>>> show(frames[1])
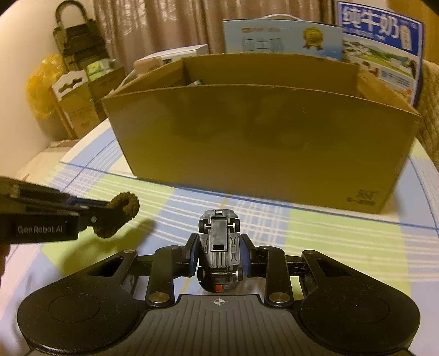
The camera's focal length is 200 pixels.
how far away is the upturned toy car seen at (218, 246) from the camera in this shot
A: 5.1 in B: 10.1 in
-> A
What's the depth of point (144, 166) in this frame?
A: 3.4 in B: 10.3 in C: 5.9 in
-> B
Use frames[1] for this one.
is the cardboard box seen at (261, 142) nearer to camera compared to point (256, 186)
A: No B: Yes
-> B
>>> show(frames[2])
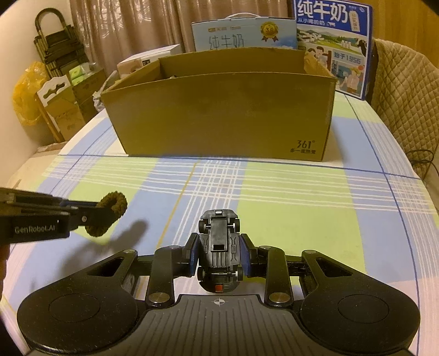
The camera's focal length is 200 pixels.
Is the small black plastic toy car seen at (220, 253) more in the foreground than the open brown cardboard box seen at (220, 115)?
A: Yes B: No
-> A
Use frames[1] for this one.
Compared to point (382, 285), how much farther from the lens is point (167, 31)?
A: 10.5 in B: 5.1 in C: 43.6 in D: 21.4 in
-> C
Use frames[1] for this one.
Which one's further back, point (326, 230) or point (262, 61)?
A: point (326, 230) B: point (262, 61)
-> B
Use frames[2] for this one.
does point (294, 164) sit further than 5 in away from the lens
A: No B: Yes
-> B
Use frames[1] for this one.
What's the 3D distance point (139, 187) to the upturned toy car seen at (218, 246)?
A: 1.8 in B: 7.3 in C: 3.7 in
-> B
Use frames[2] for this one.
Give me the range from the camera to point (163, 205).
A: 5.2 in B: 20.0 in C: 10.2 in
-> C
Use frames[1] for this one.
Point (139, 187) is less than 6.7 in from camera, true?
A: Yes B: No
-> B
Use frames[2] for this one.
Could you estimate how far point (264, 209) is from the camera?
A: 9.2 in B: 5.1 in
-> A
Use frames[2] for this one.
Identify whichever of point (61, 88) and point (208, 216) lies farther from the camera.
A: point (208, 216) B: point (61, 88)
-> B
